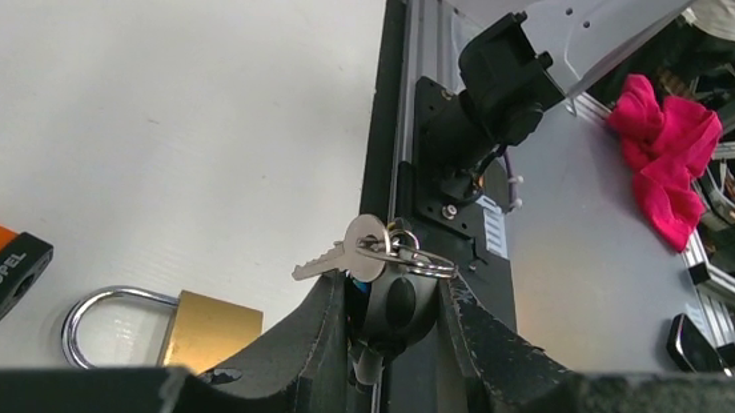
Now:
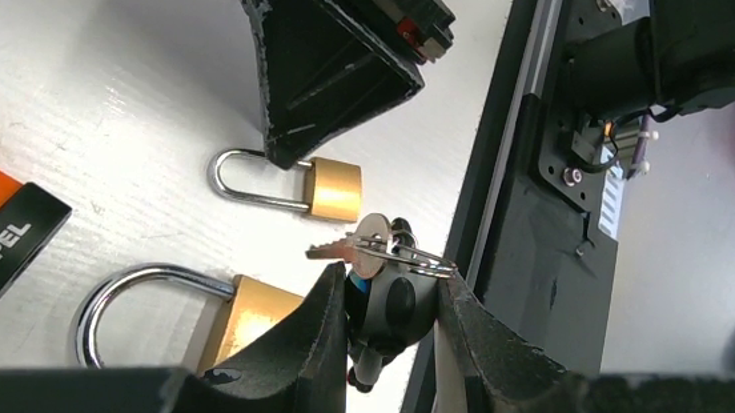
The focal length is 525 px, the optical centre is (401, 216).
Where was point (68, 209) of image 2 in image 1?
[51, 247]
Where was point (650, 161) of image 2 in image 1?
[522, 198]
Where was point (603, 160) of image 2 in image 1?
[473, 196]
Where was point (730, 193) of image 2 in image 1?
[611, 219]
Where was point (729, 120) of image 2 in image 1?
[592, 165]
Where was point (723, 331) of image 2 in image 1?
[644, 329]
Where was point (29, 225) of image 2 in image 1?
[26, 254]
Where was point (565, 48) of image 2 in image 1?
[421, 126]
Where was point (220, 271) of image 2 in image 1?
[167, 288]
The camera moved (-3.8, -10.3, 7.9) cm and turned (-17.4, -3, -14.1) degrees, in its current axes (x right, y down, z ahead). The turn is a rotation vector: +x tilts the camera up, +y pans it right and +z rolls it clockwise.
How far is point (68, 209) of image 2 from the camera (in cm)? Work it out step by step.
Match in image 1: (51, 247)
Lens distortion: small
With the camera's turn undone = (51, 247) rotated by (17.4, 3, 14.1) degrees = (95, 2)
Disparity in y = 2 - 209 = -207 px
Pixels from centre = 2 - 216 = -214 px
Depth = (focal length × move down - pixels from centre × move ahead) / disparity = (525 × (-10.3) - (-214) × 7.9) / (-207) = (-5407.5 - (-1690.6)) / (-207) = -3716.9 / (-207) = 18.0 cm
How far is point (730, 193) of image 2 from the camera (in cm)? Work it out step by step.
Match in image 1: (611, 219)
Lens distortion: small
With the camera's turn undone = (611, 219) rotated by (17.4, 3, 14.1) degrees = (663, 114)
Disparity in y = 114 - 193 = -79 px
Pixels from centre = 114 - 216 = -102 px
Depth = (focal length × move down - pixels from centre × move ahead) / disparity = (525 × (-10.3) - (-102) × 7.9) / (-79) = (-5407.5 - (-805.8)) / (-79) = -4601.7 / (-79) = 58.2 cm
